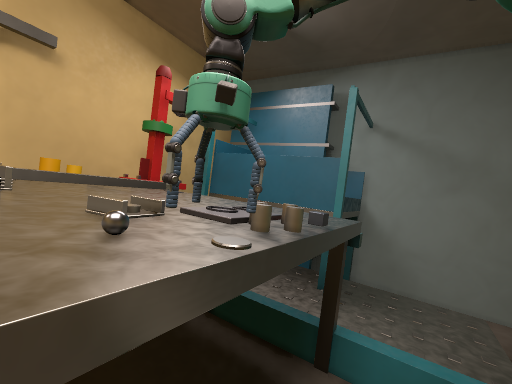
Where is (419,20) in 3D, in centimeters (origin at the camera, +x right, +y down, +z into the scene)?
(143.8, -150.8, 222.0)

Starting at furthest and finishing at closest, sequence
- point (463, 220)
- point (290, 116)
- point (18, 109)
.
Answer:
point (290, 116), point (463, 220), point (18, 109)

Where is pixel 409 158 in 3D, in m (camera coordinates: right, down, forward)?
(1.667, -0.364, 2.742)

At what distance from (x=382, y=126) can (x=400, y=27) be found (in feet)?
3.152

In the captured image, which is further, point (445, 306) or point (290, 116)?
point (290, 116)

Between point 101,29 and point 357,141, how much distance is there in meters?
2.869

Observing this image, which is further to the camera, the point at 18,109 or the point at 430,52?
the point at 430,52

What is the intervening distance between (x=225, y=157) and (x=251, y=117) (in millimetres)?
1108

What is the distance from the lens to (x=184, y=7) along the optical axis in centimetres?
243.4

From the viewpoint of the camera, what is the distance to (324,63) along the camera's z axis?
314.3cm

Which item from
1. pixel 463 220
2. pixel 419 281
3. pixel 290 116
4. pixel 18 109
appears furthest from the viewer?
pixel 290 116

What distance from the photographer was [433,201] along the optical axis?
8.562 feet

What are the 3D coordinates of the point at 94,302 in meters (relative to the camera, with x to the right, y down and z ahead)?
(-0.147, 0.101, 0.230)

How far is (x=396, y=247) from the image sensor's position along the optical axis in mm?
2766

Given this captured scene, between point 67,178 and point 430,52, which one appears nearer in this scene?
point 67,178

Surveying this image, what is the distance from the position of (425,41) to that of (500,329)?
2739 mm

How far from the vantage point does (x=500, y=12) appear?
2.024 m

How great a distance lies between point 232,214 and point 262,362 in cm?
106.3

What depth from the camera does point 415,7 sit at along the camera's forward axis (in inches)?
81.94

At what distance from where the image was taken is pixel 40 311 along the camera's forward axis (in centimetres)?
20.0

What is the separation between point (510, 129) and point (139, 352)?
3.447 meters

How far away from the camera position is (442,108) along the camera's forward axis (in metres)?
2.608

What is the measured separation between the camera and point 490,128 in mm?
2402
